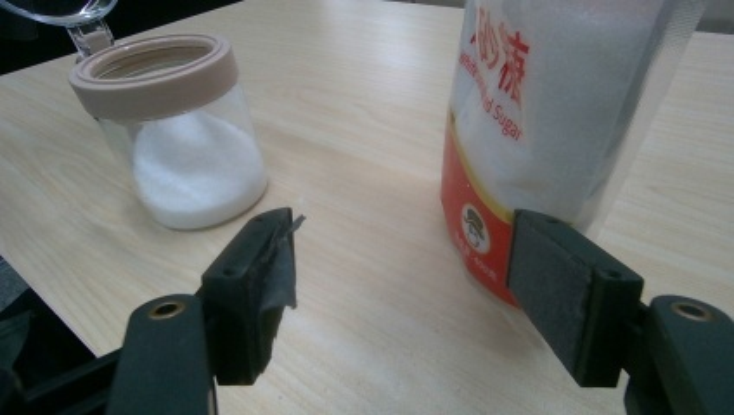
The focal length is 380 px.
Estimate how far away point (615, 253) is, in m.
0.20
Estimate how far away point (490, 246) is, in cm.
15.9
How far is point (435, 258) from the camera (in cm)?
20.4
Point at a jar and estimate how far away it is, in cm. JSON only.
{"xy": [156, 87], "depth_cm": 16.7}
